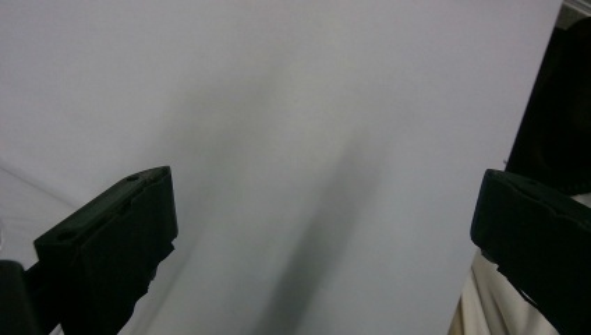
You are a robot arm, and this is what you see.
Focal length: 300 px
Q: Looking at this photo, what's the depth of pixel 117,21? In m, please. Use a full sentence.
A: The distance between the camera and pixel 117,21 comes out to 0.199 meters.
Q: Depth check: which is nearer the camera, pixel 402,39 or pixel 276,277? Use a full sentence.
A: Measured from the camera, the closer of pixel 402,39 and pixel 276,277 is pixel 276,277.
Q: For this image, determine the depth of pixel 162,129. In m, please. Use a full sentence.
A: Pixel 162,129 appears at a camera distance of 0.186 meters.
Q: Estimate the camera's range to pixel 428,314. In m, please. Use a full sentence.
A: By my estimate, pixel 428,314 is 0.175 meters from the camera.
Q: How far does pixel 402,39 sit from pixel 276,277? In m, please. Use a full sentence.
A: The distance separating pixel 276,277 and pixel 402,39 is roughly 0.180 meters.
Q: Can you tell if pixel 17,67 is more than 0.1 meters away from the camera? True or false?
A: True.
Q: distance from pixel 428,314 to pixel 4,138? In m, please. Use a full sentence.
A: A straight line from pixel 428,314 to pixel 4,138 would be 0.269 meters long.
